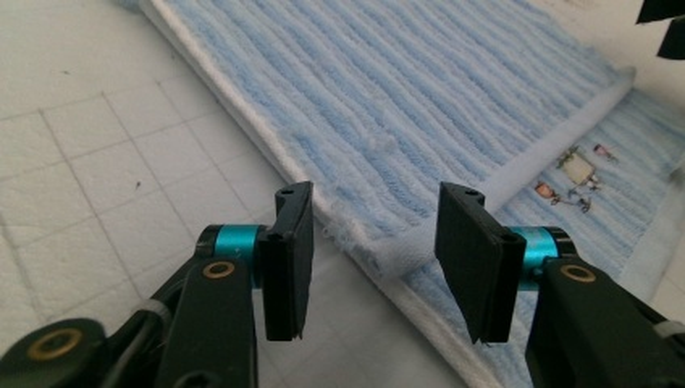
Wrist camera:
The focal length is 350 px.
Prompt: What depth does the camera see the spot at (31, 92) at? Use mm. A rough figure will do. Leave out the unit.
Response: 123

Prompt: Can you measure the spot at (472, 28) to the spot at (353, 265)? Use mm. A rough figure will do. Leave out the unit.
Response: 203

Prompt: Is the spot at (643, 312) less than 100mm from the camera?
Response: yes

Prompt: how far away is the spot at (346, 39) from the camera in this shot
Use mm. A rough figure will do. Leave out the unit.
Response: 192

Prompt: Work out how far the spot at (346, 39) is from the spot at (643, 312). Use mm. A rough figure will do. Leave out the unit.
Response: 176

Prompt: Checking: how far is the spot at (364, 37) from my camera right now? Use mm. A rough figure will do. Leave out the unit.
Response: 198

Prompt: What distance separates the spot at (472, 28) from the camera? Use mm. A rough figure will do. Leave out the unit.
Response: 240

